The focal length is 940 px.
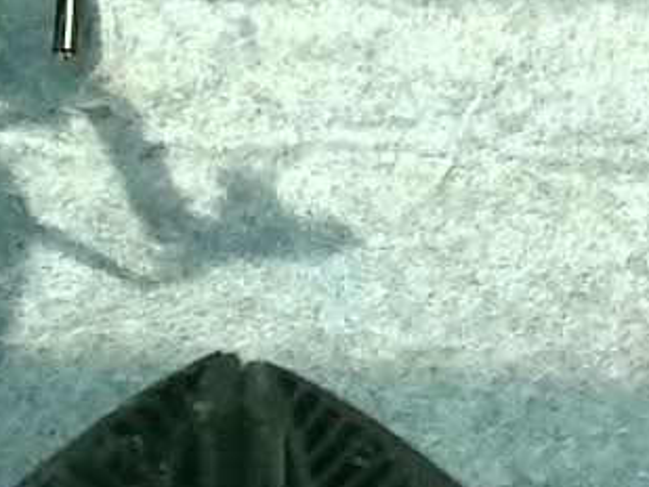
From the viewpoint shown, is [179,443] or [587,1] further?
[587,1]

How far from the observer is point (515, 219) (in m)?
0.208

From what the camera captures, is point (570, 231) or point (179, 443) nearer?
point (179, 443)

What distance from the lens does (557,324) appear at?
0.209 m

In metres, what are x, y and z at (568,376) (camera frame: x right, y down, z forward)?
(0.053, 0.029, 0.210)

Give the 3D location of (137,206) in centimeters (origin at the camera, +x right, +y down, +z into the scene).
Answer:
(-4.1, -0.8, 20.7)

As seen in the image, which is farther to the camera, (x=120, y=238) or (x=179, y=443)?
(x=120, y=238)

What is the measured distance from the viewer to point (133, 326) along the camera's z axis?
20.8 centimetres

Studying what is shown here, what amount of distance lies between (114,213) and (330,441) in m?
0.107

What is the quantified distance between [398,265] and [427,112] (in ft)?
0.112

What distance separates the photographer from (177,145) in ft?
0.676

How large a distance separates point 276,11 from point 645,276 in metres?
0.100

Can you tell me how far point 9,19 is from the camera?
204 millimetres

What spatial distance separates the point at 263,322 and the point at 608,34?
98 millimetres

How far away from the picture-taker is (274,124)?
206mm

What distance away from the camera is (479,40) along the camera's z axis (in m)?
0.206

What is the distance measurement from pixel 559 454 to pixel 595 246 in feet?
0.152

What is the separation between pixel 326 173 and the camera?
207mm

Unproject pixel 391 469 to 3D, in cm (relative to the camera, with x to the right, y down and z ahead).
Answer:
(0.8, 2.5, 10.8)

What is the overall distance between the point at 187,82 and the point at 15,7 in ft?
0.134

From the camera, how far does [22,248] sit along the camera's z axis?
207 millimetres
